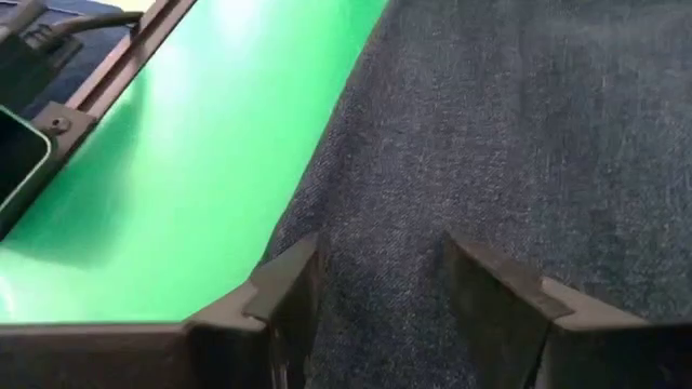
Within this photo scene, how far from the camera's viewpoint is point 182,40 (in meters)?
0.183

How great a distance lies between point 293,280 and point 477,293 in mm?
44

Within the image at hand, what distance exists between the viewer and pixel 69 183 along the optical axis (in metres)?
0.147

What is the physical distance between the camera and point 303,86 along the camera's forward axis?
0.167 meters

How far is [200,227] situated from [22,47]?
0.101 meters

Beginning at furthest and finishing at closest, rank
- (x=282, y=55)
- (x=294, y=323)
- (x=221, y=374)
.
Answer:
(x=282, y=55)
(x=294, y=323)
(x=221, y=374)

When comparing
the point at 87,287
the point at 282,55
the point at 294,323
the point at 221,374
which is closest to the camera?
the point at 221,374

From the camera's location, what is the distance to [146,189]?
146 mm

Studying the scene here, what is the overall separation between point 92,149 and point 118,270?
0.197 feet

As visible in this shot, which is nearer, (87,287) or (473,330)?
(473,330)

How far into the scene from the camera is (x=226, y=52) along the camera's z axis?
17.8cm

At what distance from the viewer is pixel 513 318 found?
0.068m

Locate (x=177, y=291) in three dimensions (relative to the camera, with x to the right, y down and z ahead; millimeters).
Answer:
(-61, 35, 128)

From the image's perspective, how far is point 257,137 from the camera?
0.155 metres

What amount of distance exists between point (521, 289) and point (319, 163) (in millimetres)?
87

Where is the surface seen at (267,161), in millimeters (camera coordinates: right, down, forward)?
(-33, -15, 150)

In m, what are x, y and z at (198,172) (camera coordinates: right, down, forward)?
(-0.063, -0.010, 0.149)

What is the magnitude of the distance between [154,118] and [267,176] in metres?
0.064

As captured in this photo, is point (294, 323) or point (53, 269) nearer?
point (294, 323)

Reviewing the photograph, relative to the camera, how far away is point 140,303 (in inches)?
4.96

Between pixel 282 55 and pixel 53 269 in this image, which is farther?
pixel 282 55

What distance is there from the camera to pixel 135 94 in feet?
0.549
